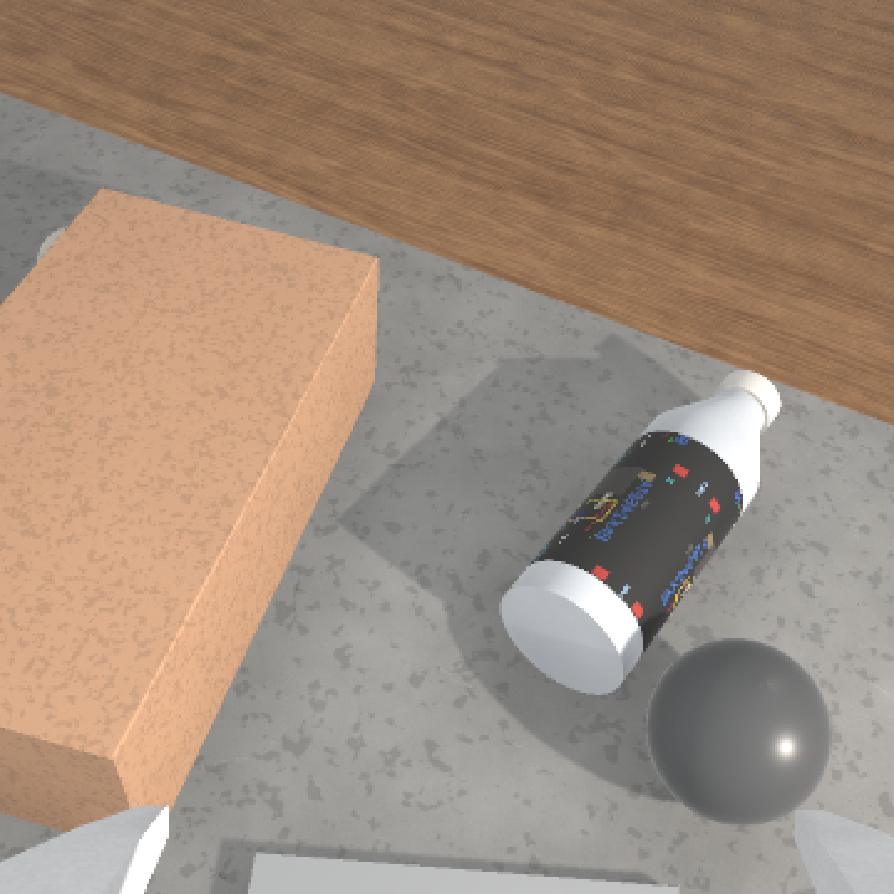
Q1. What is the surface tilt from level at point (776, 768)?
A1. Roughly 49°.

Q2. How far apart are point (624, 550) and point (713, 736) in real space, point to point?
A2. Roughly 81 millimeters.

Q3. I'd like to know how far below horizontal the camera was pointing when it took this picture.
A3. Roughly 49°.

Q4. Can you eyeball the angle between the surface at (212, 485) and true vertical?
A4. Roughly 90°.

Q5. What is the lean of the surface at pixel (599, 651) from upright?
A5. Roughly 0°.

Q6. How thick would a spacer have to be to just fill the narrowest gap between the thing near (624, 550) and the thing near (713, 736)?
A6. Roughly 11 millimeters.

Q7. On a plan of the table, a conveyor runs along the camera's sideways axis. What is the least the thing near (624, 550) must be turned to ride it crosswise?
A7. Roughly 32°.

